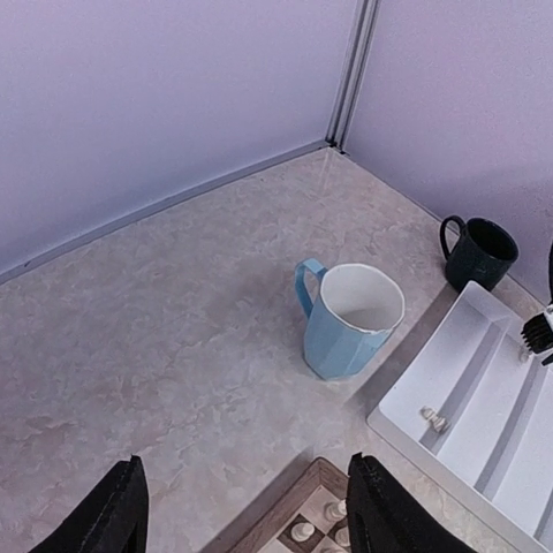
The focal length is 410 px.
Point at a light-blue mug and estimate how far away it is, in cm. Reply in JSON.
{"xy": [358, 305], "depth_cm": 41.6}
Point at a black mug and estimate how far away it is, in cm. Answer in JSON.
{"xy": [476, 252], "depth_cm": 48.1}
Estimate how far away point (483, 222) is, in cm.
51.8
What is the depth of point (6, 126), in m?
0.378
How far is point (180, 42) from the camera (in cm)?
45.7
